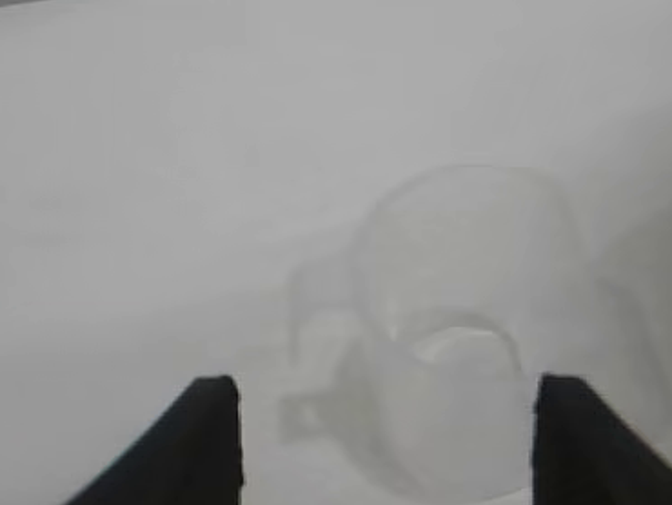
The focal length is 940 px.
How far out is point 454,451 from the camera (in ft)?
0.941

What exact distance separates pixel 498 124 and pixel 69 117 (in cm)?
17.5

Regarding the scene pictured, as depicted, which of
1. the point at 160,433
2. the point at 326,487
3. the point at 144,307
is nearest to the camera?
the point at 160,433

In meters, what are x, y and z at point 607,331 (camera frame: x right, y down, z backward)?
(0.091, 0.027, -0.312)

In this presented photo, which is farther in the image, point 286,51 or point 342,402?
point 286,51

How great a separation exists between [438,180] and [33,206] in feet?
0.501

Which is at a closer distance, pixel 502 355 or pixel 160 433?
pixel 160 433

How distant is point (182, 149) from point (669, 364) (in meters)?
0.200

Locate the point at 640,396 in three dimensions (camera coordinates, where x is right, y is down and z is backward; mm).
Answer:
(97, 46, -296)

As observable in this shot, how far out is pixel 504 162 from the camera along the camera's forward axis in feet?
1.197

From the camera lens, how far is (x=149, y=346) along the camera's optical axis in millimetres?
316

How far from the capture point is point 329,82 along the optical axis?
15.71 inches

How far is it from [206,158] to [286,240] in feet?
0.178

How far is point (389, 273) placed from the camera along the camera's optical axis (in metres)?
0.332

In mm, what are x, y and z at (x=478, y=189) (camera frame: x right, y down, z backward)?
(55, -24, -356)

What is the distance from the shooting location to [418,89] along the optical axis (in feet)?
1.291

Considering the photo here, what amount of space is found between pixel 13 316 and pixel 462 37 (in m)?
0.223

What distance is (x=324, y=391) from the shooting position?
0.302m

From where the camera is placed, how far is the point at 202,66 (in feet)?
1.342

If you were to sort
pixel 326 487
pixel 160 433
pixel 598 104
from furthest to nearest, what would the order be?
1. pixel 598 104
2. pixel 326 487
3. pixel 160 433

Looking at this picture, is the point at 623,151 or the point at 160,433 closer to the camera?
the point at 160,433

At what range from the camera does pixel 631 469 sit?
0.094 m

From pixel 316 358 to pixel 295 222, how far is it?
61mm
